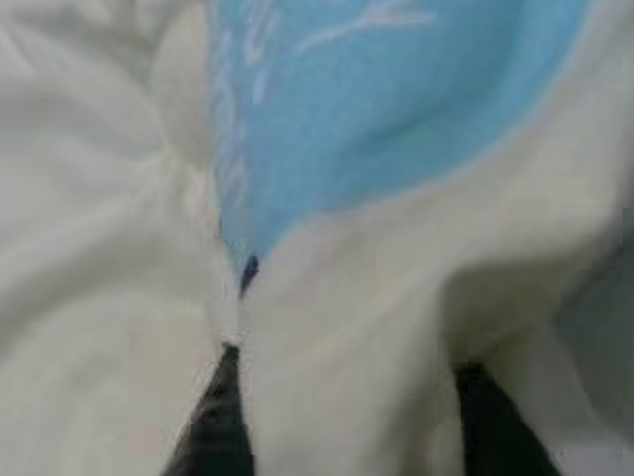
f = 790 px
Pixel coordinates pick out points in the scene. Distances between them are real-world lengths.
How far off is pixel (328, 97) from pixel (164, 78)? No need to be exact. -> Roughly 3 in.
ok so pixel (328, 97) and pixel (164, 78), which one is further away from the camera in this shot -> Pixel (164, 78).
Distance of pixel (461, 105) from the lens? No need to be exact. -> Roughly 3 in.
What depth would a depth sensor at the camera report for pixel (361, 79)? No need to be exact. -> Roughly 3 in.
